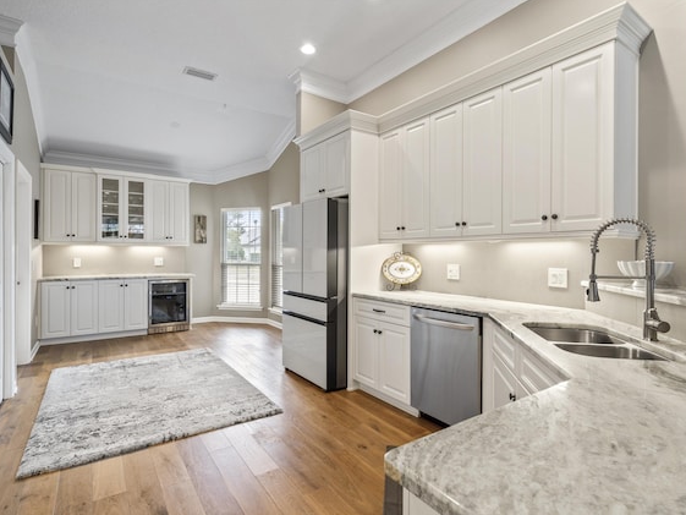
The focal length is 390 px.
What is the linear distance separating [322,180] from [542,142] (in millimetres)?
2049

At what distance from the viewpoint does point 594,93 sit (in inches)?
83.7

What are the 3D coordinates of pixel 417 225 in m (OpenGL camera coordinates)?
(0.62, 0.26, -3.22)

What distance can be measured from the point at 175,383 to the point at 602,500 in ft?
12.6

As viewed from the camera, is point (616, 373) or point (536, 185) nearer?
point (616, 373)

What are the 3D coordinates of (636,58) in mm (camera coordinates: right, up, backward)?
(1651, 1121, -2190)

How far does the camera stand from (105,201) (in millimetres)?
5991

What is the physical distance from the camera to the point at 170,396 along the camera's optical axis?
3391 mm

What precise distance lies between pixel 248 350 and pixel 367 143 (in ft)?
10.1

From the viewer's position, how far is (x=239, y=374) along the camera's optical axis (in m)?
4.01

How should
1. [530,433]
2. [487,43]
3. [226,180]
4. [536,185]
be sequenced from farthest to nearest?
[226,180], [487,43], [536,185], [530,433]

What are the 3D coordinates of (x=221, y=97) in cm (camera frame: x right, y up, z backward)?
(-144, 191, -466)

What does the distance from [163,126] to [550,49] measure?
5022 millimetres

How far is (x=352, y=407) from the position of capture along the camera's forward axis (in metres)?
3.18

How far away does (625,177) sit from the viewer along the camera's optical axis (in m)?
2.12

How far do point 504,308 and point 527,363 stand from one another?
2.79 ft

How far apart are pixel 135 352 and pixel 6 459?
2.69 meters

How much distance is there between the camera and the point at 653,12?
2.15m

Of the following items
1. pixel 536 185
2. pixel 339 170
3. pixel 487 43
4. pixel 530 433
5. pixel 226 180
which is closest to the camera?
pixel 530 433

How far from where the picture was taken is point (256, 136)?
20.0 ft

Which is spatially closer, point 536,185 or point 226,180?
point 536,185

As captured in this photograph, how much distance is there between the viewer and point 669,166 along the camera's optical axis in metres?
2.10

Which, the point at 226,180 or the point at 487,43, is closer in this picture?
the point at 487,43
